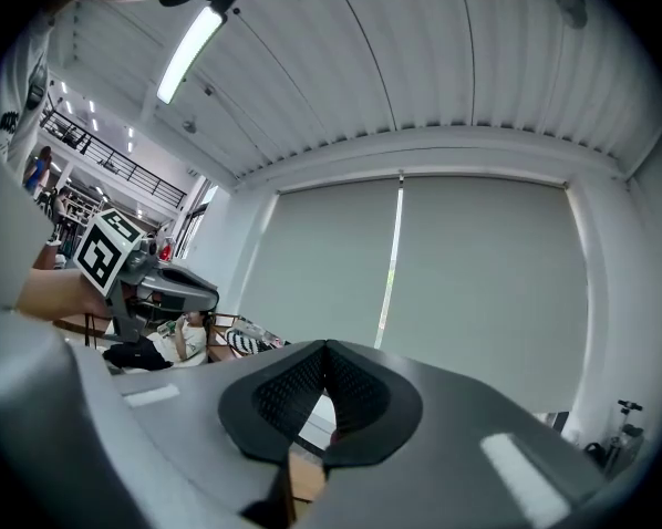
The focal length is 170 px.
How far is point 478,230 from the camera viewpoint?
1.05m

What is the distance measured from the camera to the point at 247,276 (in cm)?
209.9

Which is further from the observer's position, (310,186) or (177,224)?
(177,224)

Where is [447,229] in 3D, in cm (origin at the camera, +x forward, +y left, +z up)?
(117.5, -93.9, 27.9)

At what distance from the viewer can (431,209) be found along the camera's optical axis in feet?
4.21

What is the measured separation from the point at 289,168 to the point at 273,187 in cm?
43.2

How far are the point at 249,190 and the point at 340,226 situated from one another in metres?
1.85

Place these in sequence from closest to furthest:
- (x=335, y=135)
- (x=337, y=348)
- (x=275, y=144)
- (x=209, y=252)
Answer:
1. (x=337, y=348)
2. (x=335, y=135)
3. (x=275, y=144)
4. (x=209, y=252)

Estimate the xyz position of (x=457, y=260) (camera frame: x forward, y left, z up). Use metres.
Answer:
(1.083, -0.949, 0.028)

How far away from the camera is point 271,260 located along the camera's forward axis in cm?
196.5

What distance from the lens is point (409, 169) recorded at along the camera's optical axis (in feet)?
4.65

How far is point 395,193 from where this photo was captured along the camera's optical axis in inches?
58.57

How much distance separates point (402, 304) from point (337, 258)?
0.71 meters

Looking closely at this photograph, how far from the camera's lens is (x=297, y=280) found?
169.6 centimetres

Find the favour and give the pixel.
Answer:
(106,252)

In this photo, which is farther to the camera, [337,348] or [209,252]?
[209,252]

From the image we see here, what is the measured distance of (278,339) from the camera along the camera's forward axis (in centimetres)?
160.7

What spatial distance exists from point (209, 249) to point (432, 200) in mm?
3252
